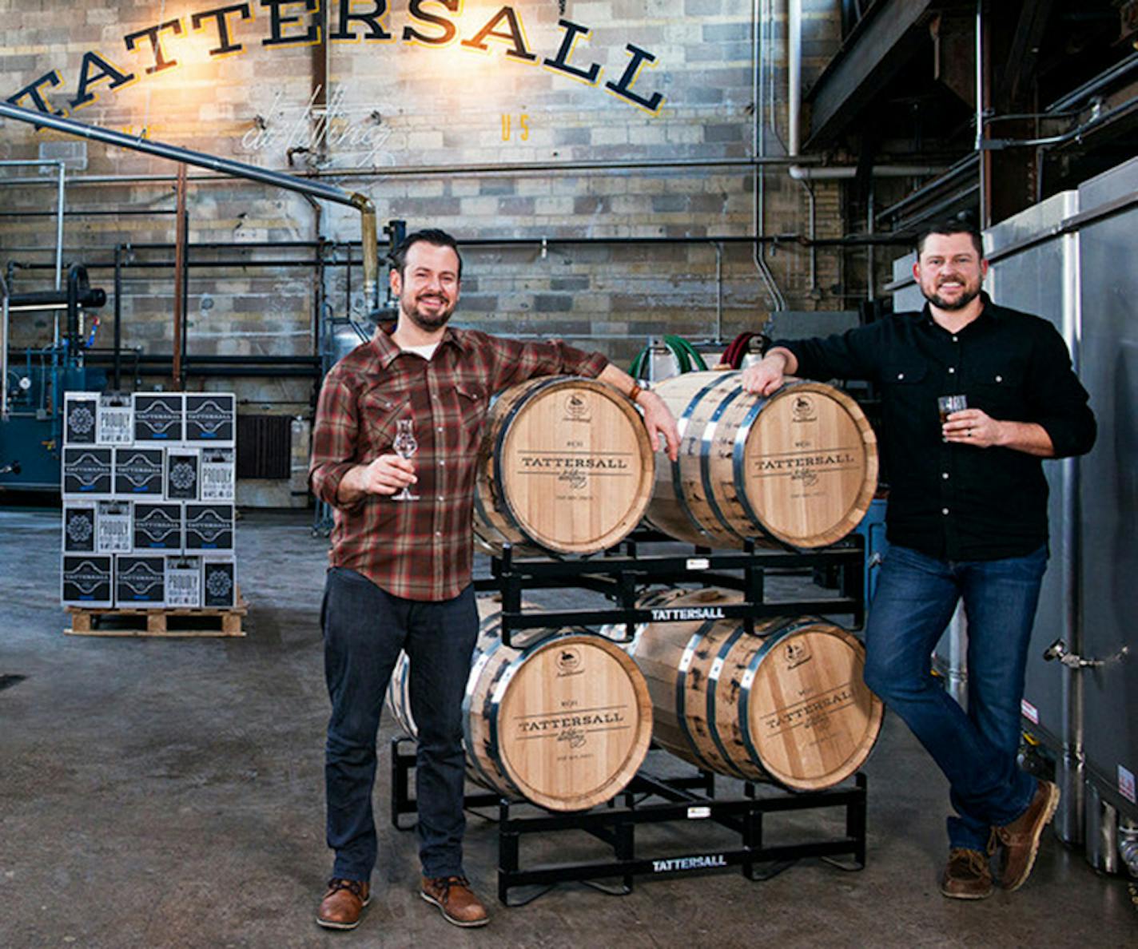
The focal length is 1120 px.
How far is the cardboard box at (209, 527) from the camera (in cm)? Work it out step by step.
Edges: (184, 527), (234, 527)
Physical span ≈ 32.1 cm
Span in the image = 234 - 184 = 50 px
Distance = focal length × physical span / span in the image = 1120 × 32.1 / 50 = 719.0 cm
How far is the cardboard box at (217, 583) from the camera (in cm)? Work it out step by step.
Edges: (219, 557), (219, 609)
Physical span ≈ 33.3 cm
Span in the image = 609 - 557 = 52 px
Distance = focal length × physical span / span in the image = 1120 × 33.3 / 52 = 717.2 cm
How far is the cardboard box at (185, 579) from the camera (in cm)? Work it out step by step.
Edges: (183, 556), (183, 608)
Physical span ≈ 33.8 cm
Span in the image = 608 - 556 = 52 px
Distance = focal length × physical span / span in the image = 1120 × 33.8 / 52 = 728.0 cm
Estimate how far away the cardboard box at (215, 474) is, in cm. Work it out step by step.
Edges: (217, 447), (217, 502)
Physical span ≈ 35.0 cm
Span in the image = 502 - 447 = 55 px
Distance = focal length × physical span / span in the image = 1120 × 35.0 / 55 = 712.7 cm
